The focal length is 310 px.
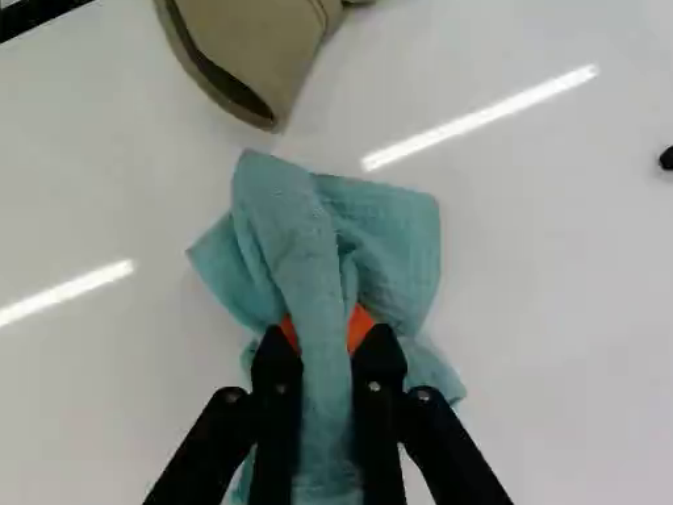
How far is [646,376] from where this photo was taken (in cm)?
21.2

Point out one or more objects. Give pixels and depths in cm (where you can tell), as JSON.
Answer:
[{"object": "towel", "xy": [398, 241]}, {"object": "tan cap", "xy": [241, 13], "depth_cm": 22.2}]

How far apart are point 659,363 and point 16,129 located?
0.50 metres

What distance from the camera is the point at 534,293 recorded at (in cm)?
22.1

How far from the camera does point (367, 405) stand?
0.349ft

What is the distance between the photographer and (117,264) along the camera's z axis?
21.6 centimetres

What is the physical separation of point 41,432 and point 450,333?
0.28 m

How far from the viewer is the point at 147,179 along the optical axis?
0.23m

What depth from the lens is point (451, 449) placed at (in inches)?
3.98

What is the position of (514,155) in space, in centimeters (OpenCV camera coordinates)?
(13.2, -7.2, 24.0)

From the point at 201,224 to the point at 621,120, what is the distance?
1.073 ft

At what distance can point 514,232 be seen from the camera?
0.23m

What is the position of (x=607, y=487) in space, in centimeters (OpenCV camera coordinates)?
(17.6, 15.3, 19.9)

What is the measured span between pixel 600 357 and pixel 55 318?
37.5 cm

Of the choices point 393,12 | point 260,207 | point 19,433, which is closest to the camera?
point 260,207

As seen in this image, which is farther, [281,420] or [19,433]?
[19,433]

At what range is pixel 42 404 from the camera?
0.20 meters

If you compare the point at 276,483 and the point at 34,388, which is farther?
the point at 34,388
